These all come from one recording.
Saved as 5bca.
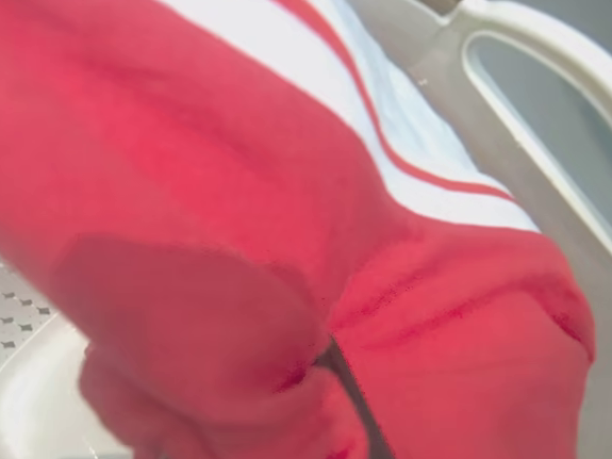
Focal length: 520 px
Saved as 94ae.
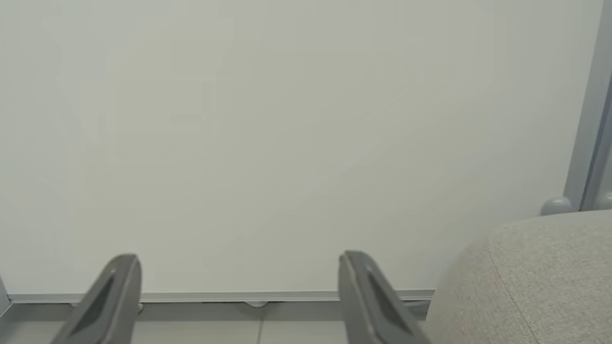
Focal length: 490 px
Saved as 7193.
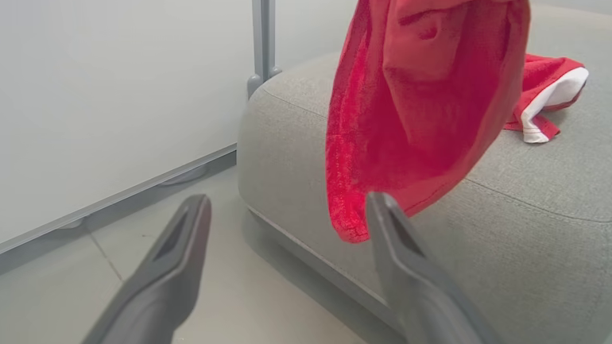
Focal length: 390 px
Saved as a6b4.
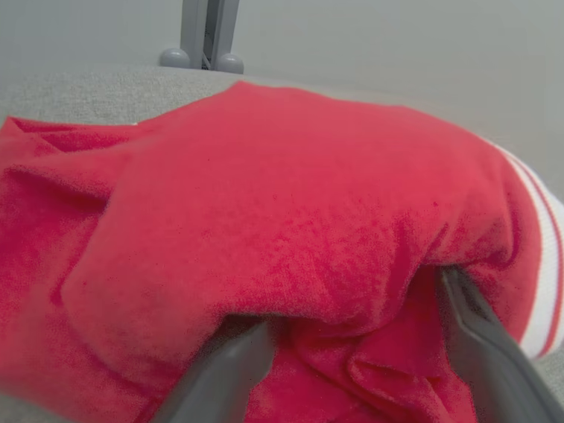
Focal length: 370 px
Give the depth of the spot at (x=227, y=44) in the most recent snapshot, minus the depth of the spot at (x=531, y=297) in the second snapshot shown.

172mm

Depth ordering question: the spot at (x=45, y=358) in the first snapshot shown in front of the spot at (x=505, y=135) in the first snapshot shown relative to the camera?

no

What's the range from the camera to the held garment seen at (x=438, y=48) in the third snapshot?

189mm

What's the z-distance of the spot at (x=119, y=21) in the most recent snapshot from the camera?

496mm

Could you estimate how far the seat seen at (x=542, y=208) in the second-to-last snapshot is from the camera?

371mm

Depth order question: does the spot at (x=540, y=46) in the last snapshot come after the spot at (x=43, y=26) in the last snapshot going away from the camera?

yes

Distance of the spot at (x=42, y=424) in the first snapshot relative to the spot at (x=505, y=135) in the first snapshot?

253mm

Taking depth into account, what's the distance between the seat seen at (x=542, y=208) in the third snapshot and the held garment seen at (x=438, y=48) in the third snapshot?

258mm

